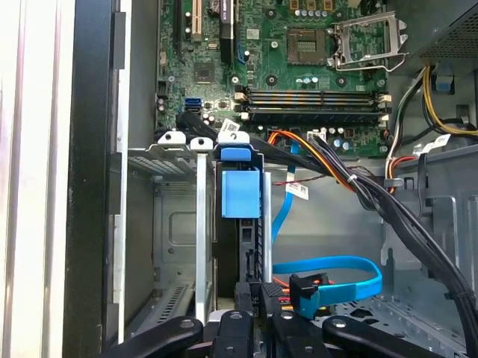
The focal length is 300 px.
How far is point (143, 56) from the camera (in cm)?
24.5
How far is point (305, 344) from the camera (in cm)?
9.2
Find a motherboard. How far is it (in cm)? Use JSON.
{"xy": [249, 63], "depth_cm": 31.3}
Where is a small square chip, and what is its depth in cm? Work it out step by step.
Pixel: (203, 68)
Edges: (193, 73), (213, 73)
Apparent size = 213 - 193 = 20 px
True size: about 2.1 cm
Distance from the camera = focal length * true size / apparent size = 300 * 2.1 / 20 = 31.5 cm
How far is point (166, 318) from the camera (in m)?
0.209
